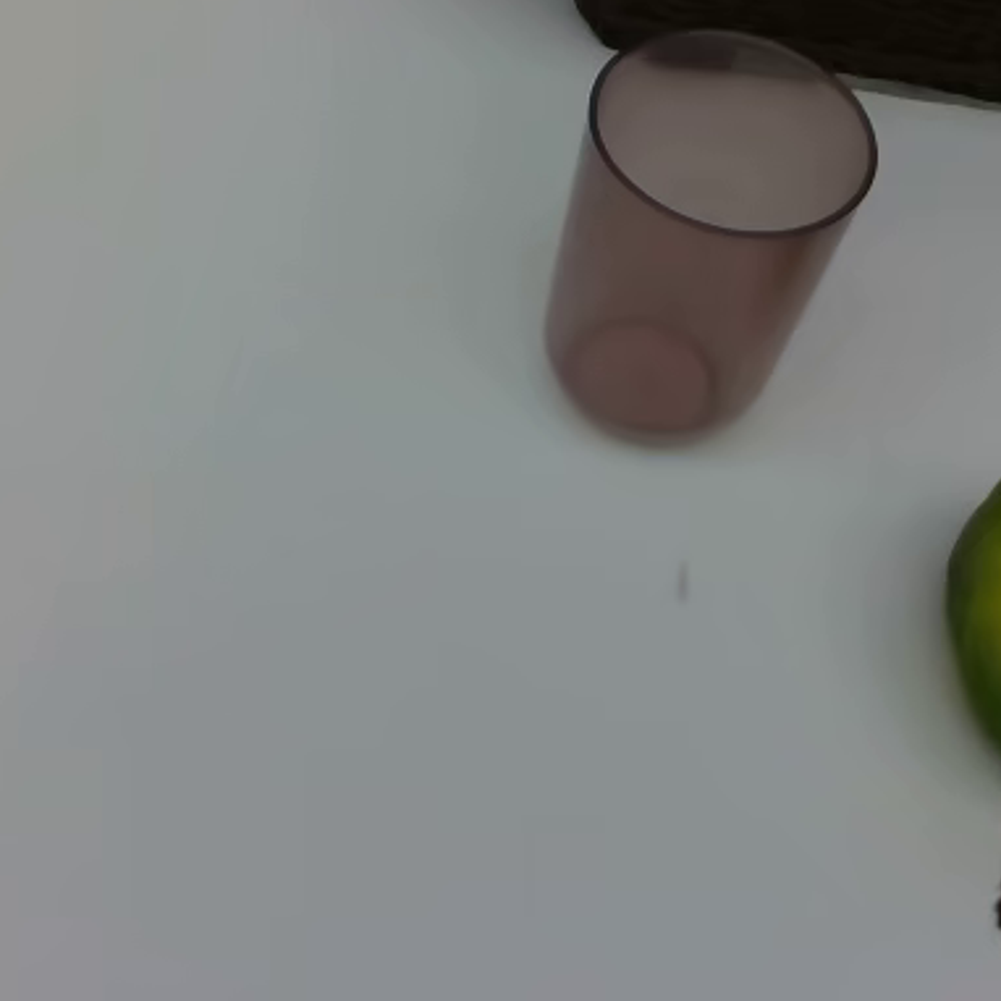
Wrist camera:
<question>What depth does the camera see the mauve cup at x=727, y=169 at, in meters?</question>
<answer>Depth: 0.405 m.</answer>
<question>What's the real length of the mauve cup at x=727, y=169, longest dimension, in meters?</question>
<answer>Best guess, 0.106 m.</answer>
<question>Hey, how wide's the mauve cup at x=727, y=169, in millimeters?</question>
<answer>I'd estimate 62 mm.</answer>
